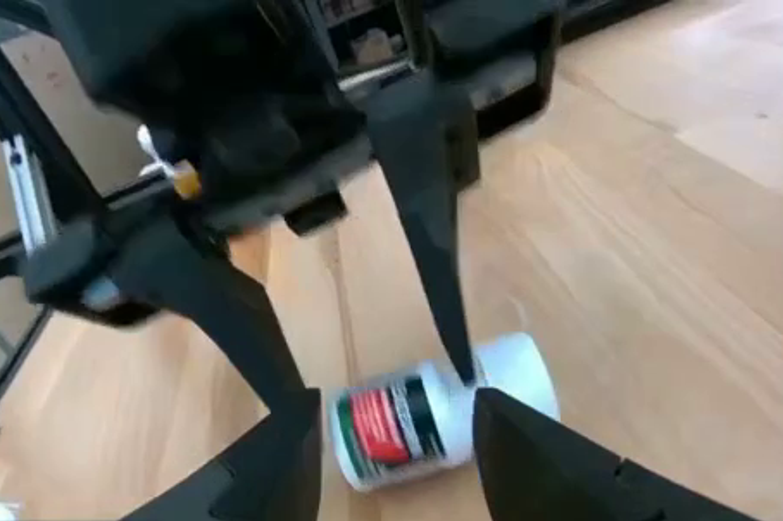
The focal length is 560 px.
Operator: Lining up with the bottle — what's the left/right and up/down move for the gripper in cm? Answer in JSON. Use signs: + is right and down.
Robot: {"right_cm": 1.0, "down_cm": 3.4}
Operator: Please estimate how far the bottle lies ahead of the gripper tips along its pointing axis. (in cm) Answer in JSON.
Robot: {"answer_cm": 5.2}
